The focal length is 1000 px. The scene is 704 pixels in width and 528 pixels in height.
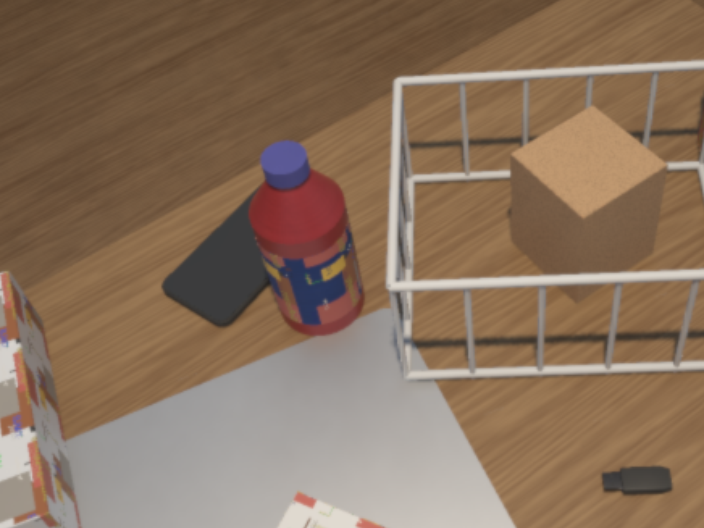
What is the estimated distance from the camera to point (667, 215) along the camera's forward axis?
77.3cm

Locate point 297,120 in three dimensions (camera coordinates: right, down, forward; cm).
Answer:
(-10.9, -29.1, 203.1)

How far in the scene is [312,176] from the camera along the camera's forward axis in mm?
659

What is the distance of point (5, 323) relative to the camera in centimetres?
70.9

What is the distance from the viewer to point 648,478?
634mm

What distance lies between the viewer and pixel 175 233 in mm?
830

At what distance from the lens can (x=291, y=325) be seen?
2.464ft

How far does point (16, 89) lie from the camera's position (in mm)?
2202

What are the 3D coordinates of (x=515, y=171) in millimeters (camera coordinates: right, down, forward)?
(117, -66, 708)

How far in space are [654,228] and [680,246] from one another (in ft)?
0.136

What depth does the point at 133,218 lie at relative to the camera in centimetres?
192.3

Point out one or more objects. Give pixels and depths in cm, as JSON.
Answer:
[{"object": "box", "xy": [585, 199], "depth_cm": 66.5}, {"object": "bottle", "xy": [305, 243], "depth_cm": 66.2}, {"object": "plug", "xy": [638, 480], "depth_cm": 63.4}]

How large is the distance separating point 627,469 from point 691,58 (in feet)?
1.365
